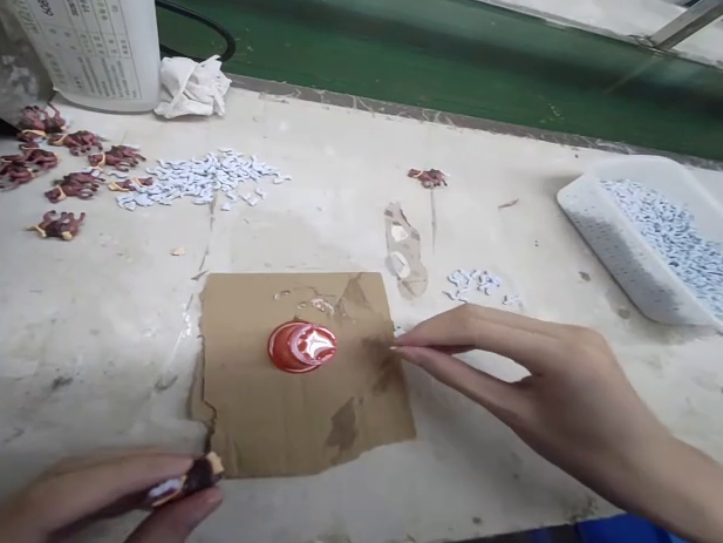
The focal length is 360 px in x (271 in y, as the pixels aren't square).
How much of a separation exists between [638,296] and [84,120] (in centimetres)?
50.3

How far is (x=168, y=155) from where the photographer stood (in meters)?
0.239

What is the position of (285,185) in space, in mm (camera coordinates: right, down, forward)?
(-62, -91, 275)

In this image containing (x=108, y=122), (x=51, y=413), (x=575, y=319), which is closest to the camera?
(x=51, y=413)

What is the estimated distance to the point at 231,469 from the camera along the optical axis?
0.669ft

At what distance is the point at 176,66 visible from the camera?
0.218 m

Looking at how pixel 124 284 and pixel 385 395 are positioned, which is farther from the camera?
pixel 385 395

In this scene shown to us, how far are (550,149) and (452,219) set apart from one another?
0.215 meters

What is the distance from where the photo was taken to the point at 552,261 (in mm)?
368

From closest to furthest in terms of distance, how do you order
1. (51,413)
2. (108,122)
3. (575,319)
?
(51,413), (108,122), (575,319)

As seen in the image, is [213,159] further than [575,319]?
No

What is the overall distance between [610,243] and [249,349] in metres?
0.343

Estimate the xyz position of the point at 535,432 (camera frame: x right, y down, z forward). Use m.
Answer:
(0.076, 0.093, 0.203)

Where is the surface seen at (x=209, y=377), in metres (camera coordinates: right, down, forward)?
(-0.088, 0.078, 0.212)

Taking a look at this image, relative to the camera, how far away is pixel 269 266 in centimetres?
25.0

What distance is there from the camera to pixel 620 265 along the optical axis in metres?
0.378

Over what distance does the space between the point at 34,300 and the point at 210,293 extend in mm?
97

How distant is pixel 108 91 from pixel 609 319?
0.469m

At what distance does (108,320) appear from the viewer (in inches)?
7.85

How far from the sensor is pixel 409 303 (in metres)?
0.287

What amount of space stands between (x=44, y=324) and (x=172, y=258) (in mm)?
82

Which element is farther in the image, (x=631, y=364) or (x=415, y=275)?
(x=631, y=364)

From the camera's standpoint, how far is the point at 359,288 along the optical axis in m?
0.271
